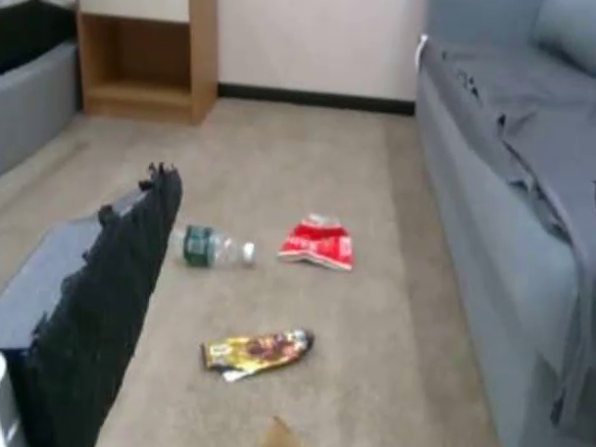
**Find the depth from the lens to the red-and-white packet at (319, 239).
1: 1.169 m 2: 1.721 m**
1: 1.169 m

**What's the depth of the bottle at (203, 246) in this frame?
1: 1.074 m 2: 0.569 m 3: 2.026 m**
1: 1.074 m

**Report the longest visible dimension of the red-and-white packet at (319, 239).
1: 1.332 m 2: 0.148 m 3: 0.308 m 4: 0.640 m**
2: 0.148 m

